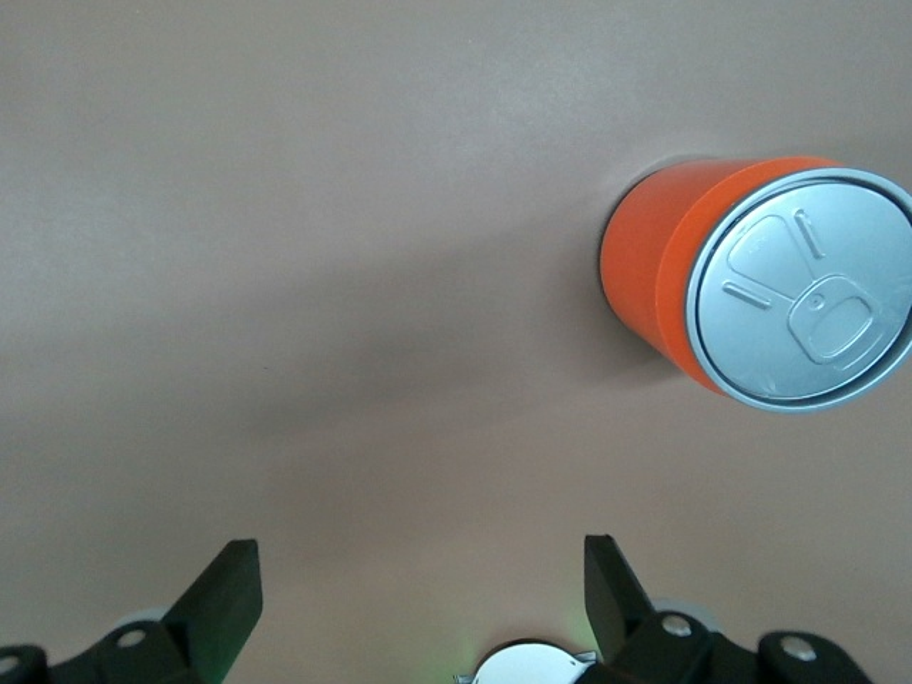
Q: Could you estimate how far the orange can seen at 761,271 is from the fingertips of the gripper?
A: 305 mm.
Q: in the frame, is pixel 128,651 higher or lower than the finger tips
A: Lower.
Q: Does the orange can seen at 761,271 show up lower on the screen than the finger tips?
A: No.
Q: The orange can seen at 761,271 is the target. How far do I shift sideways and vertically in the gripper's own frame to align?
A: Right 211 mm, then up 84 mm.
